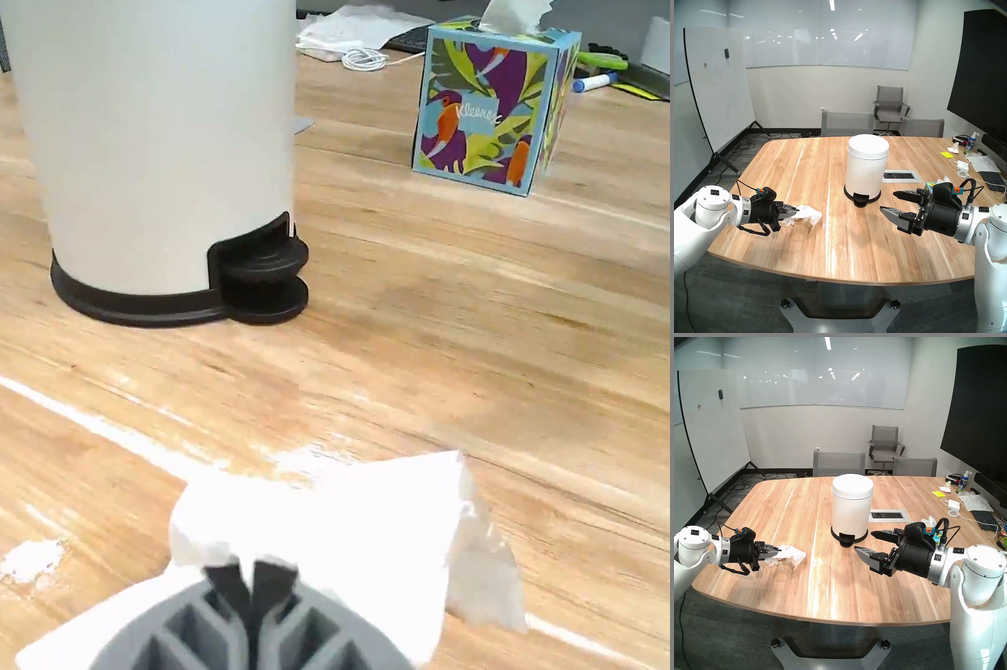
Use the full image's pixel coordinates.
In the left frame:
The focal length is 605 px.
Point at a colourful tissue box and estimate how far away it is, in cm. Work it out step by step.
Location: (493, 107)
Edge pixels: (478, 186), (503, 33)
Size in the image = sqrt((503 - 478)**2 + (186 - 33)**2) = 155 px
Physical size ~ 13.0 cm
Distance = focal length * physical size / size in the image = 605 * 13.0 / 155 = 50.7 cm
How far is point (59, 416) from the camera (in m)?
0.322
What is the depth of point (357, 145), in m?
0.630
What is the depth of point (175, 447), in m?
0.304
